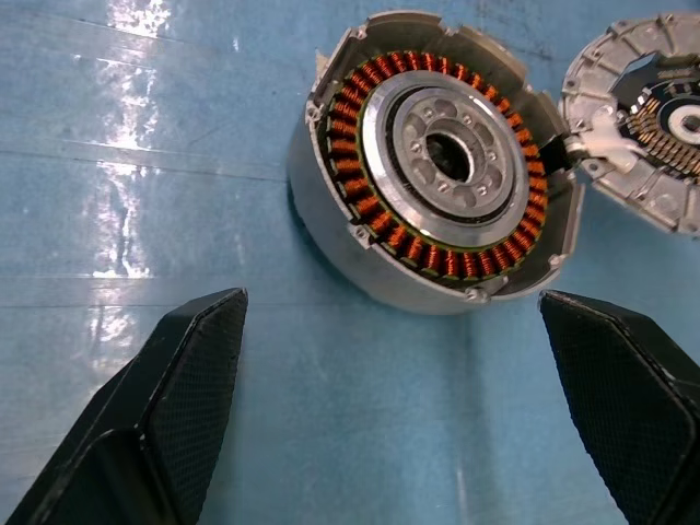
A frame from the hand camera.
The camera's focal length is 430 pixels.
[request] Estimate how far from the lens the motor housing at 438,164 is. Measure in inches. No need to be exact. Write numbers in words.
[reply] Five inches
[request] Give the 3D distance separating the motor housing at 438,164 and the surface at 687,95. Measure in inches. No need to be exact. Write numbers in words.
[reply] Four inches
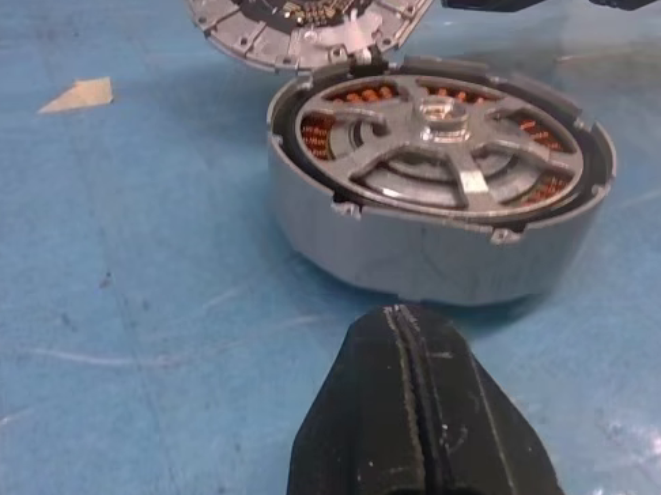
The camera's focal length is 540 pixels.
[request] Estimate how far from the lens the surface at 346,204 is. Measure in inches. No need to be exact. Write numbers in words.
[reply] Five inches
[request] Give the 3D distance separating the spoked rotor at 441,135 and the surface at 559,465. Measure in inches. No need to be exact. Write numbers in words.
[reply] Four inches
